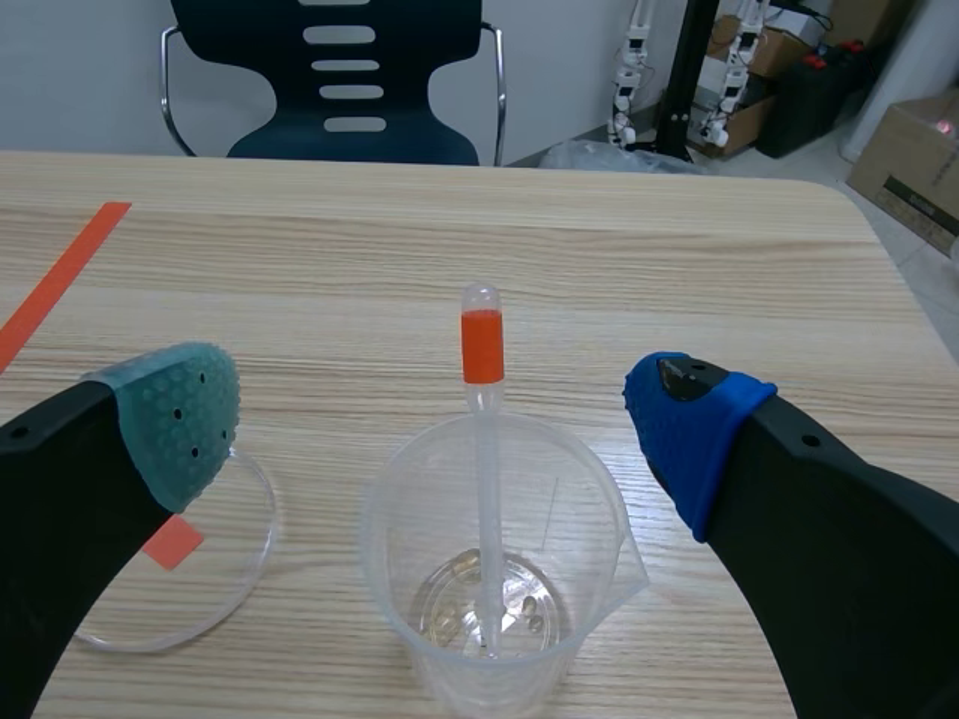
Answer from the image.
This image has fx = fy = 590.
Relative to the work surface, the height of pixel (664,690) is 0 millimetres.
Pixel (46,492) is 179 millimetres above the work surface.
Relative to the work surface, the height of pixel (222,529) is 0 millimetres.
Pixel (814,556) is 177 millimetres above the work surface.
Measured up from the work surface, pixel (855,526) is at 186 millimetres.
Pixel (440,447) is 99 millimetres above the work surface.
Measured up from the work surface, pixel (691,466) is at 161 millimetres.
